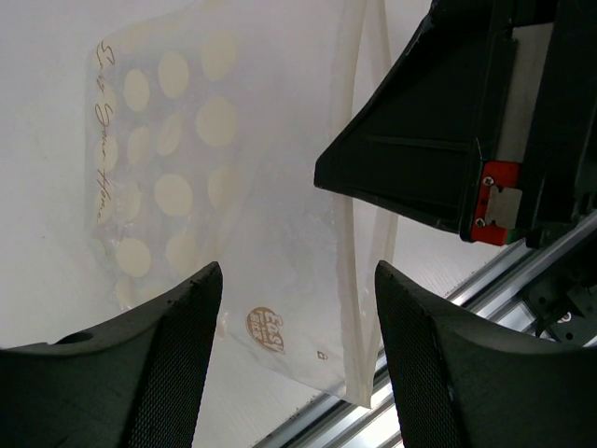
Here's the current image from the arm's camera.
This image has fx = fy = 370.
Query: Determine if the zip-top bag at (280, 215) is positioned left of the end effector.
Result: yes
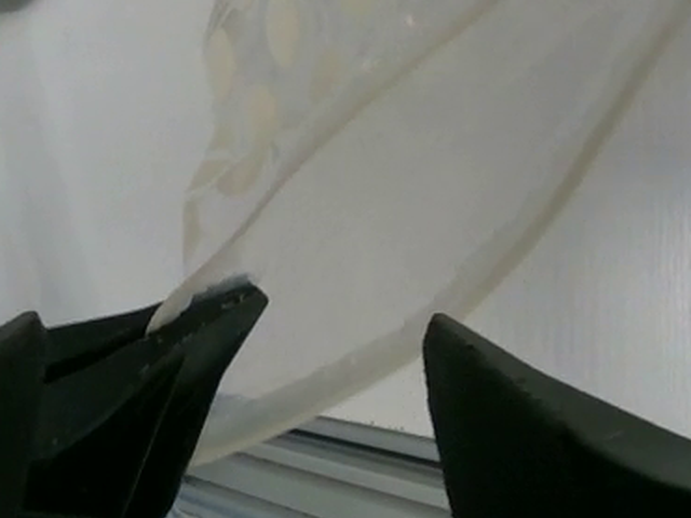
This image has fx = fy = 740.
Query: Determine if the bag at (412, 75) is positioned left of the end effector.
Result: no
